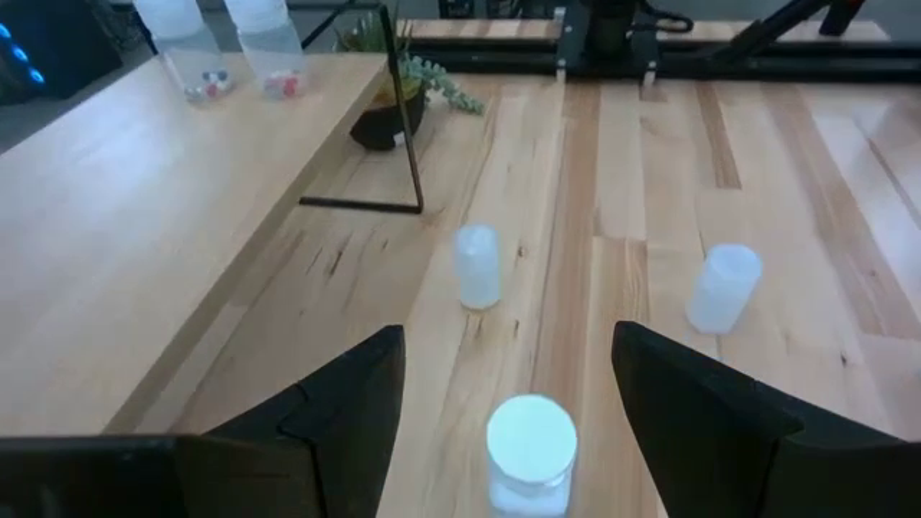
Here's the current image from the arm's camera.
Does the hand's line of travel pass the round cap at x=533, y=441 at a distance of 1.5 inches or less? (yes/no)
No.
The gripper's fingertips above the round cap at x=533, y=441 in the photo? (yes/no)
Yes.
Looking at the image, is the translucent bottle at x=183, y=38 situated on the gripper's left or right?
left
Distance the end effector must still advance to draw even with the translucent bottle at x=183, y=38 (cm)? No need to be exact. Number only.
22
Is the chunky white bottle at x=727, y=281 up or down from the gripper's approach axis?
down
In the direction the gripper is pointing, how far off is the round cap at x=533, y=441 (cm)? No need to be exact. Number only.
7
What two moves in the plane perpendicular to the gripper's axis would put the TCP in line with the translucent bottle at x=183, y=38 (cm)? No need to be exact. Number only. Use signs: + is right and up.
(-18, 9)
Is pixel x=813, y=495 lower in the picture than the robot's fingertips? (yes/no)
Yes.
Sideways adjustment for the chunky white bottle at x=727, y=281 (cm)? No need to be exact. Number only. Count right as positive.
15
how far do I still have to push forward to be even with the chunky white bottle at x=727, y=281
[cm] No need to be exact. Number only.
17
